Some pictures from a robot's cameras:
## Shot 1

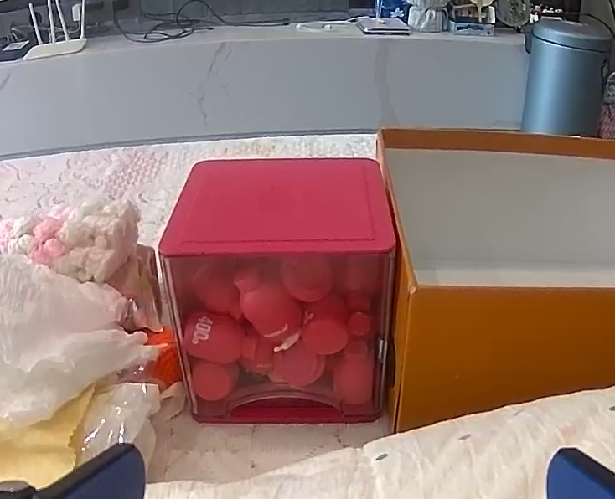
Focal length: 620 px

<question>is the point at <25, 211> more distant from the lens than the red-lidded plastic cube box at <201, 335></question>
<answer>Yes</answer>
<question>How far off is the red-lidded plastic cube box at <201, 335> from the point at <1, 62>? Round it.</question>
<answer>~182 cm</answer>
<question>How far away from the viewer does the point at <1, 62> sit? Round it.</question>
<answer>~175 cm</answer>
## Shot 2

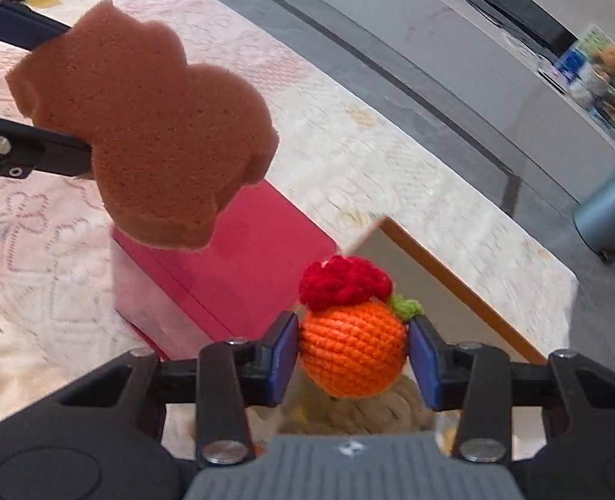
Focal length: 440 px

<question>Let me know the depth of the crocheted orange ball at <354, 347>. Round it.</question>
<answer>~12 cm</answer>
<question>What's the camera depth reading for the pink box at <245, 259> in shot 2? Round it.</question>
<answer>~29 cm</answer>
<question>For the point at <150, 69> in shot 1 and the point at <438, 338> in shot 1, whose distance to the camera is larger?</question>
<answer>The point at <150, 69> in shot 1</answer>
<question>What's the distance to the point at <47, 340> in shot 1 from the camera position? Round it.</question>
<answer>~28 cm</answer>
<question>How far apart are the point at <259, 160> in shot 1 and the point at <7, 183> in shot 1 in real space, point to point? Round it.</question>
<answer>~43 cm</answer>
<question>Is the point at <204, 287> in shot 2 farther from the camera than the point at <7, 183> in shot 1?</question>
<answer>No</answer>
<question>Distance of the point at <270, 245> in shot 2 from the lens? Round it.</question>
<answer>~30 cm</answer>
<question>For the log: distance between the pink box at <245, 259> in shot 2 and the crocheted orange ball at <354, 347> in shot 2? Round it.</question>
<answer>~18 cm</answer>
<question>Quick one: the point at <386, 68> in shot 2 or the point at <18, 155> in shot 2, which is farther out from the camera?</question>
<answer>The point at <386, 68> in shot 2</answer>
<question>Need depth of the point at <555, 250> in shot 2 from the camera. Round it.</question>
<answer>~137 cm</answer>
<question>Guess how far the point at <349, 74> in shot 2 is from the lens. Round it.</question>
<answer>~143 cm</answer>
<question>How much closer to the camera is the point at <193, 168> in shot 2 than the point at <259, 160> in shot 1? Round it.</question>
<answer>21 cm</answer>
